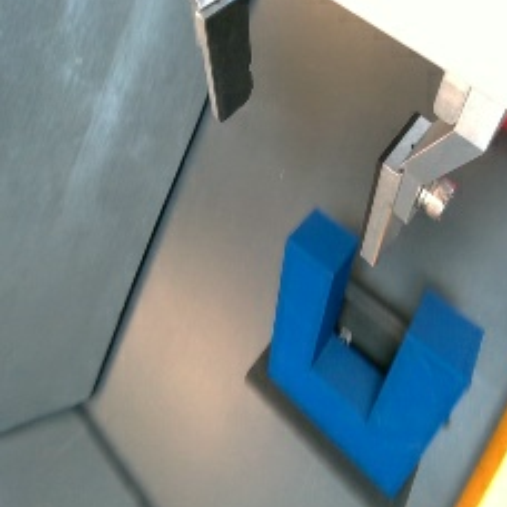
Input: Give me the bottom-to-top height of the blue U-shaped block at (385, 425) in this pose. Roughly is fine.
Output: Approx. 9 cm
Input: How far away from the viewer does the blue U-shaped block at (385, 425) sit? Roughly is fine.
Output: Approx. 19 cm
